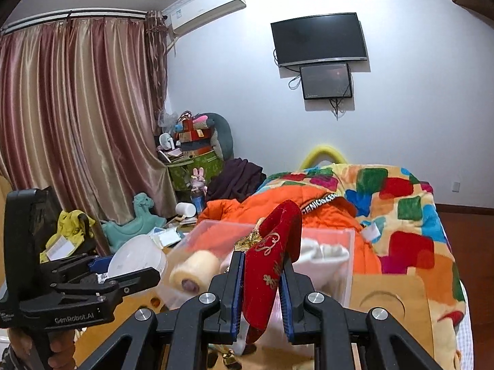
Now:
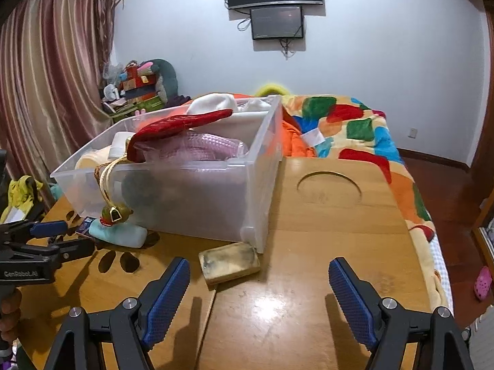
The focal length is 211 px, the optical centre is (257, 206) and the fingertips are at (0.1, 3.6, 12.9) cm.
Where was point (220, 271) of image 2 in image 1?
out of view
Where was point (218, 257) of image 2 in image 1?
out of view
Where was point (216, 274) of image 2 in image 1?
out of view
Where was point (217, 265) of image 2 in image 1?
out of view
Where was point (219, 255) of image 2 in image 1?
[307, 368]
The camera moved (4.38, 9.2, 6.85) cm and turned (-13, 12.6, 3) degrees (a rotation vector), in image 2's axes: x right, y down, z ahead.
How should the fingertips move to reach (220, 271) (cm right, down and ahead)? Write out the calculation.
Same point in image 1: out of view, so can't triangulate
Depth by eye ≈ 13.2 cm
Right of the camera ≈ -2.4 cm
Down from the camera ≈ 4.3 cm
From the fingertips = (right, down, depth) - fingertips = (-2.4, 4.3, 13.2) - (0.1, 3.6, 12.9) = (-2.5, 0.7, 0.3) cm
Between the fingers? maybe
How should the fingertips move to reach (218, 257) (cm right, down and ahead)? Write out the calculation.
Same point in image 1: out of view, so can't triangulate
Depth by eye ≈ 13.9 cm
Right of the camera ≈ -2.7 cm
Down from the camera ≈ 3.5 cm
From the fingertips = (right, down, depth) - fingertips = (-2.7, 3.5, 13.9) - (0.1, 3.6, 12.9) = (-2.8, -0.1, 1.0) cm
Between the fingers? maybe
